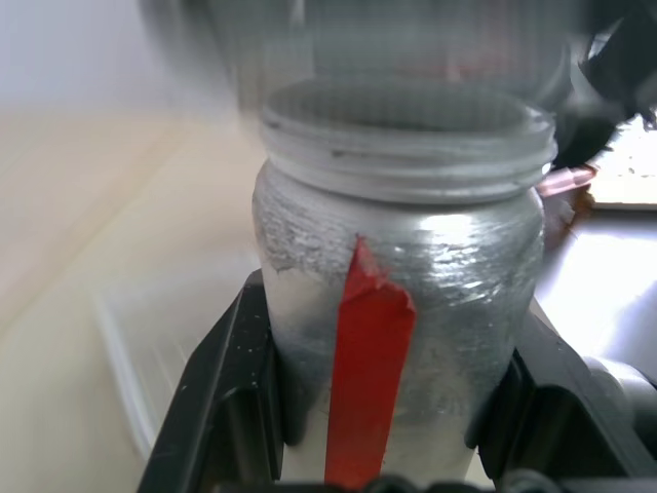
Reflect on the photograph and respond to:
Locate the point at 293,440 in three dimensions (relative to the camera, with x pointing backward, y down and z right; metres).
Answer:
(-0.071, 0.034, -0.006)

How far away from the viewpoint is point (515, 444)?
0.063 meters

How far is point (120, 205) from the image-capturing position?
1.293 ft

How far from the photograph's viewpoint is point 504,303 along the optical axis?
5.7cm

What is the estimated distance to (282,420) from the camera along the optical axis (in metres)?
0.070

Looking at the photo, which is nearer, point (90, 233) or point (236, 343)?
point (236, 343)

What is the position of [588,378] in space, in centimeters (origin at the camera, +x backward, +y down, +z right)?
(-6.1, 2.0, 4.0)

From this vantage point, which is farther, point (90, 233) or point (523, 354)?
point (90, 233)

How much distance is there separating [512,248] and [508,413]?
2.7 centimetres

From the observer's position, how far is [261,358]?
62 millimetres

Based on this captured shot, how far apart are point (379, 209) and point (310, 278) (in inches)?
0.55

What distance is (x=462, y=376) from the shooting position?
0.059 meters

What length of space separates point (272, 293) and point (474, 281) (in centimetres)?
2.9

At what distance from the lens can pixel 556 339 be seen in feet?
0.222

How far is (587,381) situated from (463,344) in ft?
0.070

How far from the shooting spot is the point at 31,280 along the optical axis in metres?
0.296

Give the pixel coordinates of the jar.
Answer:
(394, 339)

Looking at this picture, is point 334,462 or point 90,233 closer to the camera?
point 334,462
